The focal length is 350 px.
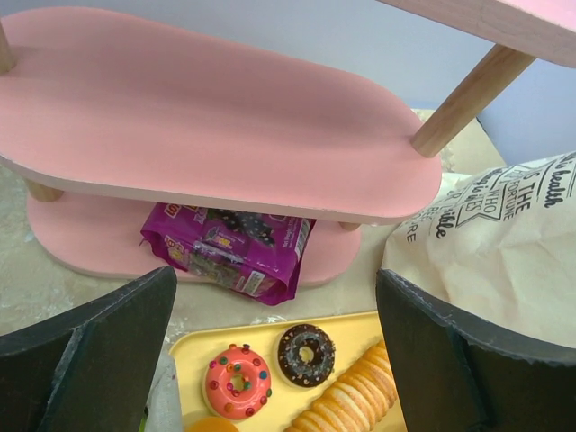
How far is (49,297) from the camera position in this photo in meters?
0.348

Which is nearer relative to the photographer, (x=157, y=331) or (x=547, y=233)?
(x=157, y=331)

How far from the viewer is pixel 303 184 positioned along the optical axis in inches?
10.92

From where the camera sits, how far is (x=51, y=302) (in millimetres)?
346

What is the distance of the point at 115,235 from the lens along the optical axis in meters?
0.376

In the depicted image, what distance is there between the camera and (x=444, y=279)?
394mm

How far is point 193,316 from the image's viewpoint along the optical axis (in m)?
0.386

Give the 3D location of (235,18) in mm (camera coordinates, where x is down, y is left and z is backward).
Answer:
(-269, 79, -467)

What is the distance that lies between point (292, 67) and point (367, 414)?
0.365 m

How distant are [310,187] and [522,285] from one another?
0.230 meters

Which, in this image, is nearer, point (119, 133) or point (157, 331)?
point (157, 331)

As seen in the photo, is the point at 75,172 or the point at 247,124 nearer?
the point at 75,172

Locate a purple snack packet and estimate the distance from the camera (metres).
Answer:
[229,253], 0.336 metres

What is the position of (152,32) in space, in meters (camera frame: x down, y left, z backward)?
(-0.161, 0.123, -0.301)

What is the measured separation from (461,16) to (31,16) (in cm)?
30.4

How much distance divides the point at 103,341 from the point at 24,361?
0.091 ft

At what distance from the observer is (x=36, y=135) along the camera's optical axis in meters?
0.221

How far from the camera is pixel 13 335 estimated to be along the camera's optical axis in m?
0.080
